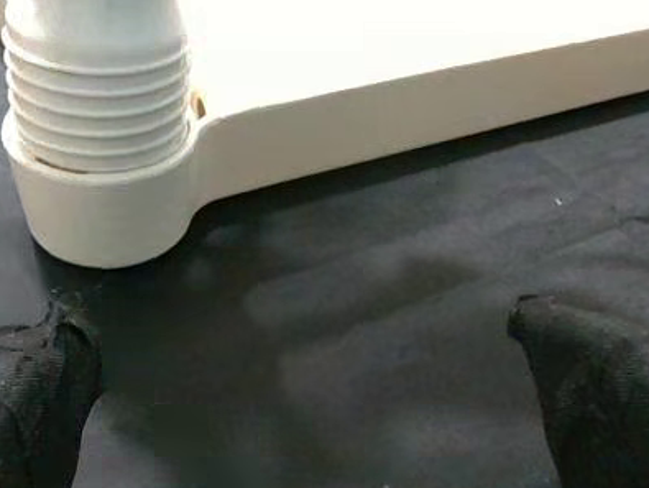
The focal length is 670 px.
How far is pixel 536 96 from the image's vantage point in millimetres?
273

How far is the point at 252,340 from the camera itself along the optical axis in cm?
18.0

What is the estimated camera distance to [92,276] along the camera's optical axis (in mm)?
187

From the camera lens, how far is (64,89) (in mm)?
151

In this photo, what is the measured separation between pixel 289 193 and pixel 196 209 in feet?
0.122

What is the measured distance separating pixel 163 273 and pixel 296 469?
0.071 metres

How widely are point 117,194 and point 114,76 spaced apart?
3.3 centimetres

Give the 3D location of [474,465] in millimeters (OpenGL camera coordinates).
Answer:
(36, -54, -163)

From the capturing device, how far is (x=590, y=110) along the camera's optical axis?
30.6cm

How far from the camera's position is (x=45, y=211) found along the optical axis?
174mm

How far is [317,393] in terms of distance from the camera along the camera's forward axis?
6.75 inches

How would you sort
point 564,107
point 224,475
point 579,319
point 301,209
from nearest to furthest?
1. point 579,319
2. point 224,475
3. point 301,209
4. point 564,107

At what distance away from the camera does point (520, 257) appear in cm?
22.5

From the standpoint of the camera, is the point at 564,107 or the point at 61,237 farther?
the point at 564,107

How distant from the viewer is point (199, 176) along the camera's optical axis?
197 mm

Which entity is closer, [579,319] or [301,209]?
[579,319]

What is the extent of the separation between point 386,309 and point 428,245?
34 millimetres

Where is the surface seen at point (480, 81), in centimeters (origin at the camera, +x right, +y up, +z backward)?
(5.5, 5.8, -24.6)

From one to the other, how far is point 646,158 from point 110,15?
0.741ft

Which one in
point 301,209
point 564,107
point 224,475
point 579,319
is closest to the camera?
point 579,319

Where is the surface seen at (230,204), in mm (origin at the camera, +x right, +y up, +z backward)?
(-31, 13, -220)

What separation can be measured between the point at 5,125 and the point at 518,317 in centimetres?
13.9

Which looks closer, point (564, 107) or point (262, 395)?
point (262, 395)
